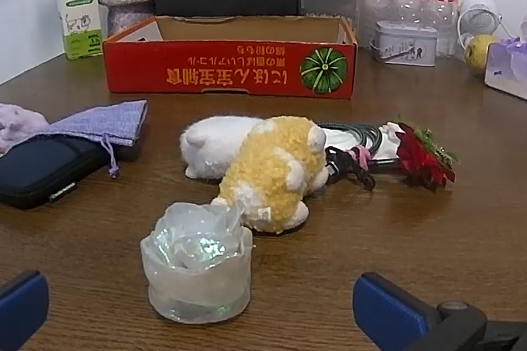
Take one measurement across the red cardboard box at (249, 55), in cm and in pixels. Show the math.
Physical size ≈ 32.1 cm
Edges: (103, 51), (355, 58)
Size in pixels = sqrt((355 - 103)^2 + (58 - 51)^2) = 252 px
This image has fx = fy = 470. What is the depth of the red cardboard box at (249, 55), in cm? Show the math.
Depth = focal length * physical size / size in pixels = 470 * 32.1 / 252 = 59.9 cm
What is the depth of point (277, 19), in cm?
74.8
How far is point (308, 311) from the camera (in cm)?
24.8
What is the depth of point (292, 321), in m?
0.242
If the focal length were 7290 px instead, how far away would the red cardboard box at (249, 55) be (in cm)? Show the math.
Depth = focal length * physical size / size in pixels = 7290 * 32.1 / 252 = 928.6 cm
